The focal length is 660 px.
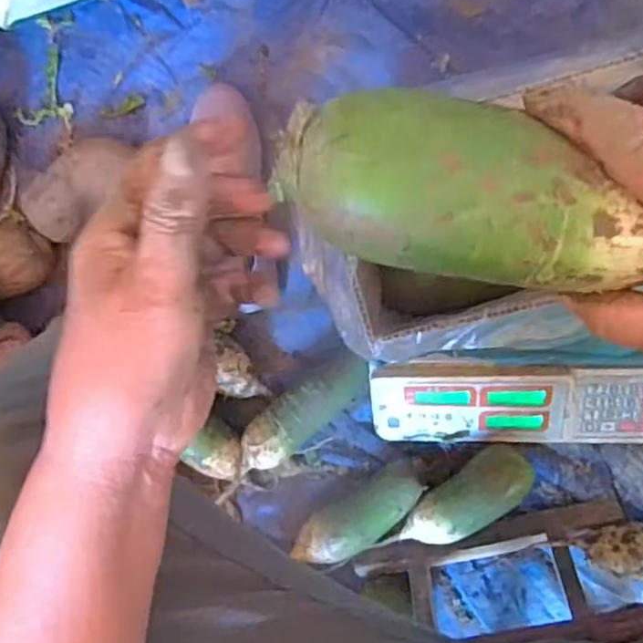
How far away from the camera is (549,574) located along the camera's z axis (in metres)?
0.68

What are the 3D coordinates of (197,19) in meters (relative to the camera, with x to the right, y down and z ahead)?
(-0.136, -0.331, 0.728)

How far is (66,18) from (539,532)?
0.76m

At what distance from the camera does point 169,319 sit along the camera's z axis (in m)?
0.22

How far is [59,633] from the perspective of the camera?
23.6cm

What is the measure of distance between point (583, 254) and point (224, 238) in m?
0.15

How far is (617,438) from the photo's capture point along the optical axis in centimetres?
65.5

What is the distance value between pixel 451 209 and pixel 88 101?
0.64m

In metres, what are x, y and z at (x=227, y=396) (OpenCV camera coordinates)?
(-0.097, 0.077, 0.690)

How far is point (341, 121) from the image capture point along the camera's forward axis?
0.752ft

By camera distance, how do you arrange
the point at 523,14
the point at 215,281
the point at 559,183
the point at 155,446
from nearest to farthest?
1. the point at 559,183
2. the point at 155,446
3. the point at 215,281
4. the point at 523,14

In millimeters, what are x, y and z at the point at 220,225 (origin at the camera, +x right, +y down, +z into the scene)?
(-44, -42, 288)

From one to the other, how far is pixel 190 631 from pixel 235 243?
20.9 cm

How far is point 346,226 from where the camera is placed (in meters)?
0.23

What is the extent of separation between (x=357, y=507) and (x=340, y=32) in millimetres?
499

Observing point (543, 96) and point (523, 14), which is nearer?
point (543, 96)

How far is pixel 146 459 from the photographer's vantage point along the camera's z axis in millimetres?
242

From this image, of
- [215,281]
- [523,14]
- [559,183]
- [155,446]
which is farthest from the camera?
[523,14]

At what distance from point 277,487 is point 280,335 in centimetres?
16.7

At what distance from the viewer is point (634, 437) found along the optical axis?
65.0 cm

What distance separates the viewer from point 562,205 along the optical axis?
0.22m

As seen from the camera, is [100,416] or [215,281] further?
[215,281]
